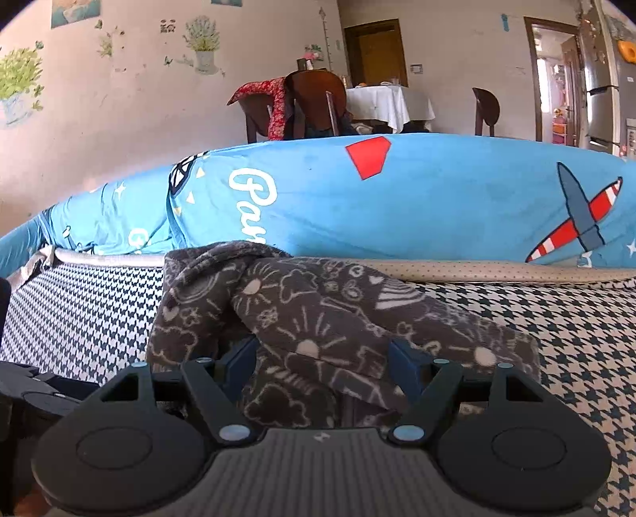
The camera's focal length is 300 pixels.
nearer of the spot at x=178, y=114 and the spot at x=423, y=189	the spot at x=423, y=189
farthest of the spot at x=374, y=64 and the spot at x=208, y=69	the spot at x=374, y=64
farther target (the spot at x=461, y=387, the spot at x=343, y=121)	the spot at x=343, y=121
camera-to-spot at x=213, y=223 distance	0.44 m
